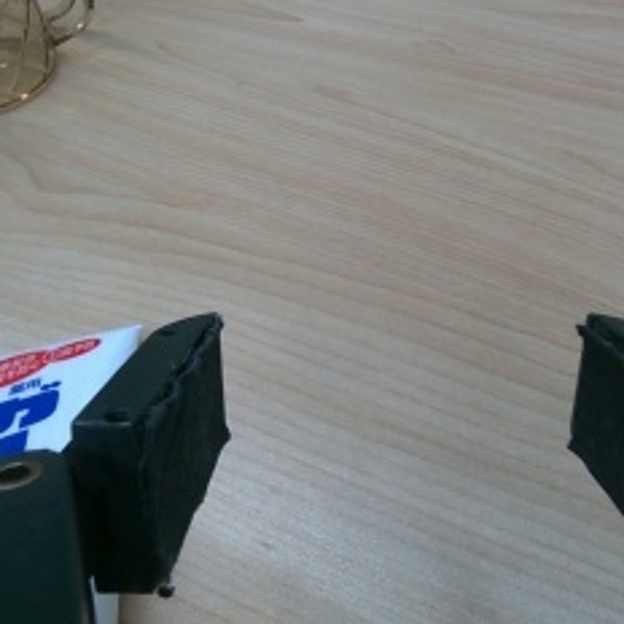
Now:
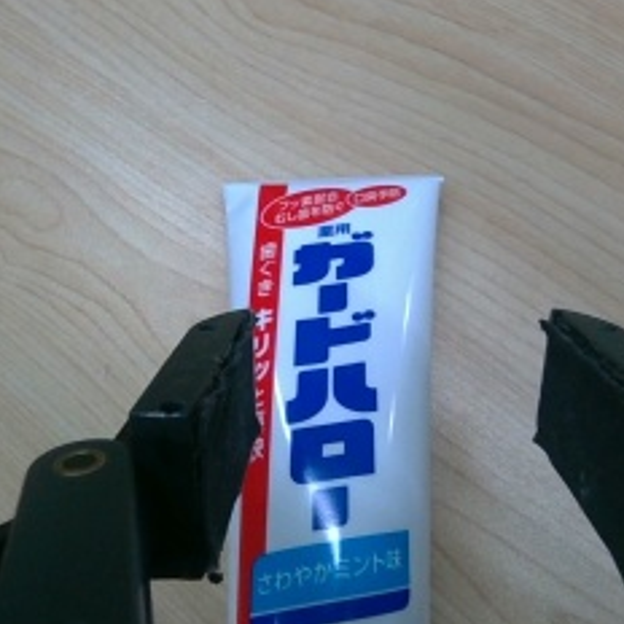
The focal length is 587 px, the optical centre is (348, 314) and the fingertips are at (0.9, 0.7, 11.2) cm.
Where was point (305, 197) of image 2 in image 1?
[3, 364]
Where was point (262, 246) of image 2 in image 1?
out of view
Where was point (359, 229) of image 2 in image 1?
[48, 381]
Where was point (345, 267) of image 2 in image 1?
[29, 416]
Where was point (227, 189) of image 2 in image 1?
out of view
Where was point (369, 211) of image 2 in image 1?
[62, 364]
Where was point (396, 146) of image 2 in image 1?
[112, 309]
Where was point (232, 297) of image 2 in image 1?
out of view
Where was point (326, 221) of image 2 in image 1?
[19, 380]
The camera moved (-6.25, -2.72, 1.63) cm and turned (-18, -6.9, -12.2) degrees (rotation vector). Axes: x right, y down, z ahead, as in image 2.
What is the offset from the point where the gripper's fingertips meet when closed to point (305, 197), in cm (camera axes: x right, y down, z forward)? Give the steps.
Same point in image 1: (3, 364)
Lens distortion: small
Without the rotation = (3, 364) rotated by (18, 6.9, 12.2) degrees = (97, 114)
Shift in x = 97 - 305 = -208 px
Pixels from centre = 97 - 348 = -251 px
Depth = (focal length * move right - pixels from centre * move ahead) / shift = (587 * (-6.25) - (-251) * 1.63) / (-208) = (-3668.75 - (-409.13)) / (-208) = -3259.62 / (-208) = 15.7 cm
Right of the camera = (x - centre x) * depth / focal length = (305 - 348) * 15.7 / 587 = -1.2 cm
Down from the camera = (y - centre y) * depth / focal length = (197 - 314) * 15.7 / 587 = -3.1 cm
Offset = (right, down, depth) - fingertips = (-1.2, -3.1, 15.7) - (0.9, 0.7, 11.2) = (-2.1, -3.8, 4.5) cm
Would the fingertips close on that exact spot? no
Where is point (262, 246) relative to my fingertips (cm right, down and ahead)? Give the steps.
Same point in image 1: out of view, so can't triangulate
Depth by eye: about 14.8 cm
Right of the camera = (x - centre x) * depth / focal length = (262 - 348) * 14.8 / 587 = -2.2 cm
Down from the camera = (y - centre y) * depth / focal length = (246 - 314) * 14.8 / 587 = -1.7 cm
Offset = (right, down, depth) - fingertips = (-2.2, -1.7, 14.8) - (0.9, 0.7, 11.2) = (-3.1, -2.4, 3.6) cm
Would the fingertips close on that exact spot? no
